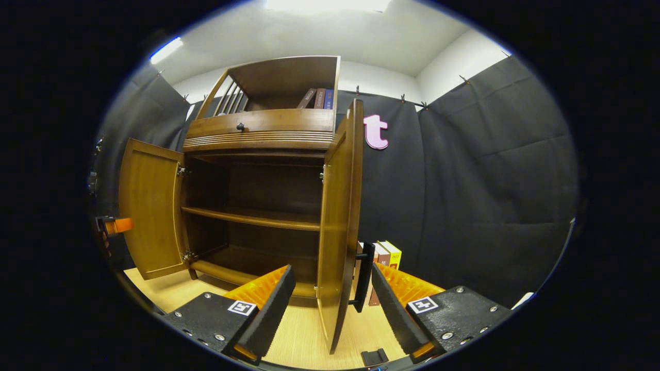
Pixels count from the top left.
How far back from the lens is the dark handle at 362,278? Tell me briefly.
The depth of the dark handle at 362,278 is 204 millimeters.

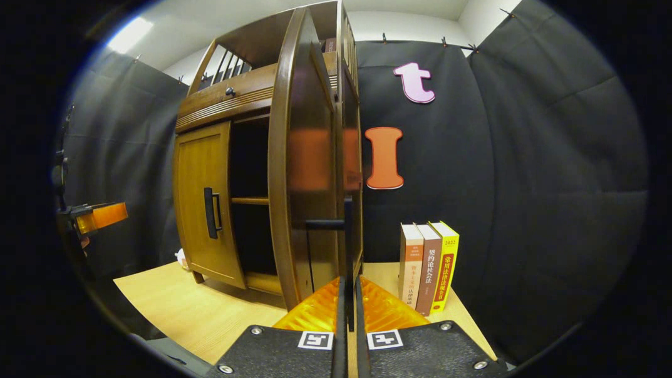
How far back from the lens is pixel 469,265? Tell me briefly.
The depth of pixel 469,265 is 795 millimeters.

